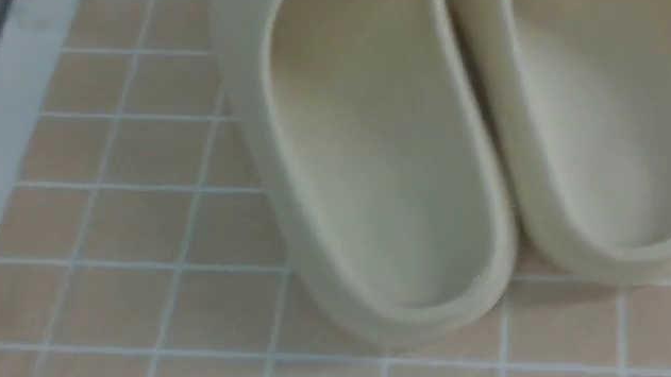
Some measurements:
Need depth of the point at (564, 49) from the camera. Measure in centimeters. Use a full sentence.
In camera coordinates, the point at (564, 49) has a depth of 43.7 centimeters.

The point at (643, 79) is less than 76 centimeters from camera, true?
yes

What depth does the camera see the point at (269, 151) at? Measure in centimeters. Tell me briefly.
The point at (269, 151) sits 40.8 centimeters from the camera.

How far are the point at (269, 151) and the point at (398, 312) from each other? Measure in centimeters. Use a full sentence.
The actual distance between the point at (269, 151) and the point at (398, 312) is close to 9.0 centimeters.

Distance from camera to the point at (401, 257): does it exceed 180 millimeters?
yes

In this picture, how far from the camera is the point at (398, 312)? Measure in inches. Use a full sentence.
Relative to the camera, the point at (398, 312) sits at a depth of 14.6 inches.

